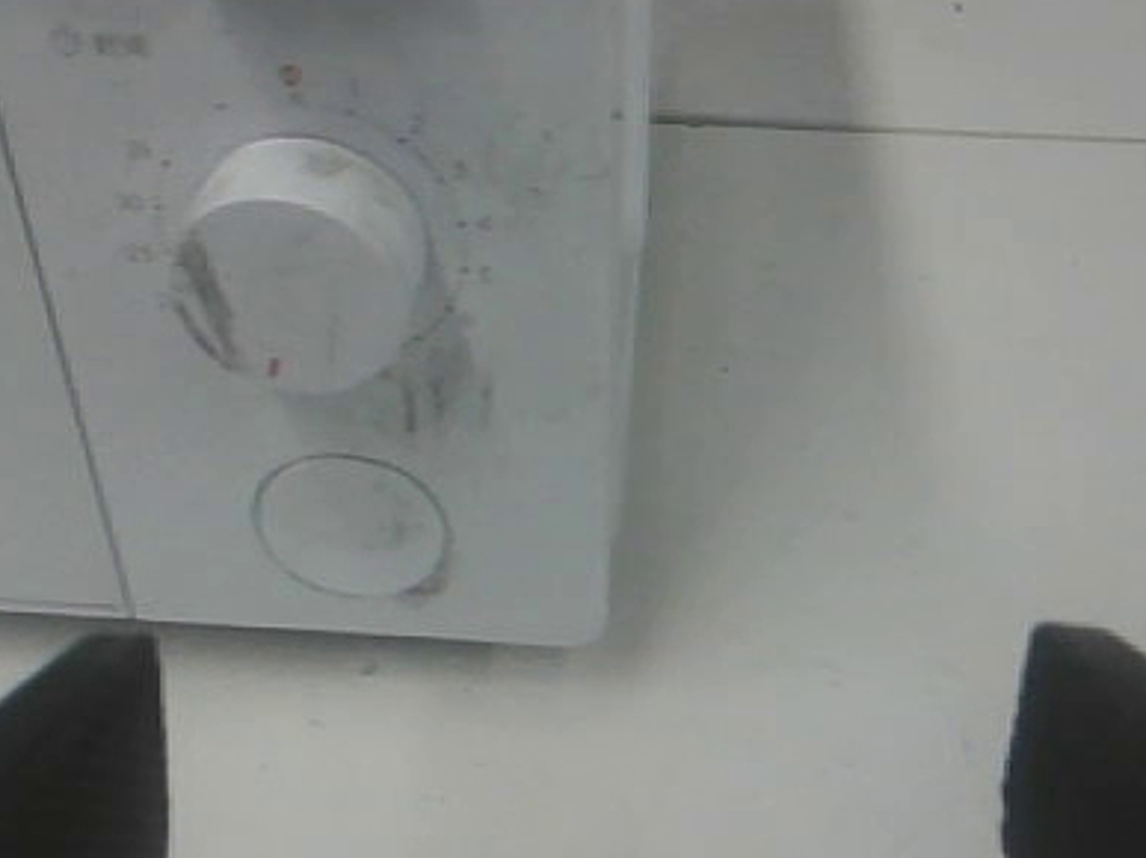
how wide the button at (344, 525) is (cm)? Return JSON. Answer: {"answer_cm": 3.5}
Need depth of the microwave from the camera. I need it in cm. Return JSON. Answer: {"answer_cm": 21.9}
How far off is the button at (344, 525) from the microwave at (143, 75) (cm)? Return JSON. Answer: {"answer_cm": 9.2}
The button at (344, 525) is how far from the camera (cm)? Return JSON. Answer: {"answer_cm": 27.1}
